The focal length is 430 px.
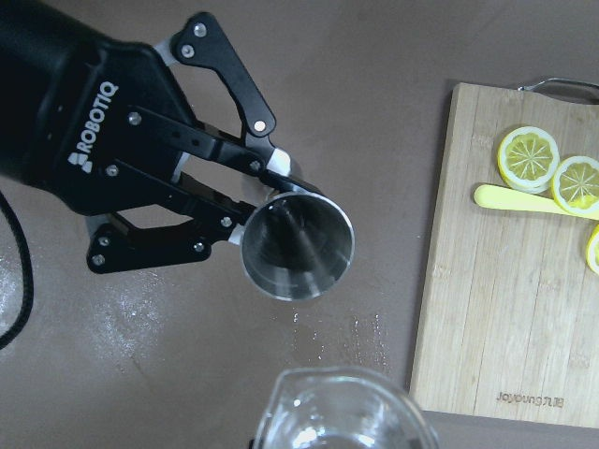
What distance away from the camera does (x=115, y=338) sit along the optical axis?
443 mm

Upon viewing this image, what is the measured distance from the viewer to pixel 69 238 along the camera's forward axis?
436 millimetres

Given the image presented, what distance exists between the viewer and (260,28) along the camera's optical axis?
428mm

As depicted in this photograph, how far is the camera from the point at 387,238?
443 mm

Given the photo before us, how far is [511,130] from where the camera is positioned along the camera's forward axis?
0.420m

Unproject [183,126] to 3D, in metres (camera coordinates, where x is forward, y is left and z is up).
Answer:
(0.200, 0.054, 0.045)

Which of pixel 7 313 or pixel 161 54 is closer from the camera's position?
pixel 161 54

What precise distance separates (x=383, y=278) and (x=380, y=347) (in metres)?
0.073

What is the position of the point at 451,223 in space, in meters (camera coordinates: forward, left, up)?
(0.427, -0.149, 0.000)

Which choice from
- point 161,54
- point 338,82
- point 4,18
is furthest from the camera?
point 338,82

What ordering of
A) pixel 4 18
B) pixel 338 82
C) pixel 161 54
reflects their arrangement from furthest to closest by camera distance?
pixel 338 82 > pixel 161 54 > pixel 4 18

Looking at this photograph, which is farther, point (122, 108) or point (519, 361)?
point (519, 361)

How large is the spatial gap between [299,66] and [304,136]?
6.8 centimetres

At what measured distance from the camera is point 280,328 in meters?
0.447

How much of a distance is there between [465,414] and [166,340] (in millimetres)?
315

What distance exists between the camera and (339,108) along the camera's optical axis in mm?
434

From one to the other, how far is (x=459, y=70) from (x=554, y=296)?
246 mm

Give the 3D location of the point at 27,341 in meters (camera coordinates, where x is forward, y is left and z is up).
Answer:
(0.441, 0.279, -0.122)

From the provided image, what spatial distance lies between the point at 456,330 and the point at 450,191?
0.458 feet

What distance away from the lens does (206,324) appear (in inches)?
17.51

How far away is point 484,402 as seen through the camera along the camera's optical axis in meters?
0.438

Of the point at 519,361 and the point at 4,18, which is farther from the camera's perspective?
the point at 519,361

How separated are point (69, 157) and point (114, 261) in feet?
0.182
